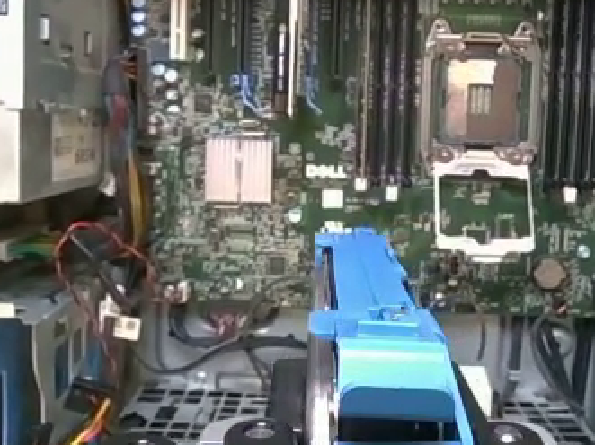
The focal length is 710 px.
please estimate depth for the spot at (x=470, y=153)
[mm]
The spot at (x=470, y=153) sits 459 mm from the camera.
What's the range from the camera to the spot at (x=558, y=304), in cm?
The spot at (x=558, y=304) has a depth from the camera of 47.8 cm.
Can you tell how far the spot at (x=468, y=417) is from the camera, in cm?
The depth of the spot at (x=468, y=417) is 12.0 cm.
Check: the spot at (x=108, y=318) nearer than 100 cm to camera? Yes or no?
Yes.
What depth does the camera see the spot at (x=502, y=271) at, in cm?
The spot at (x=502, y=271) is at a depth of 47.7 cm.
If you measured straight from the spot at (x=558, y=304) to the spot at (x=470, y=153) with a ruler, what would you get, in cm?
The distance of the spot at (x=558, y=304) from the spot at (x=470, y=153) is about 12.0 cm.
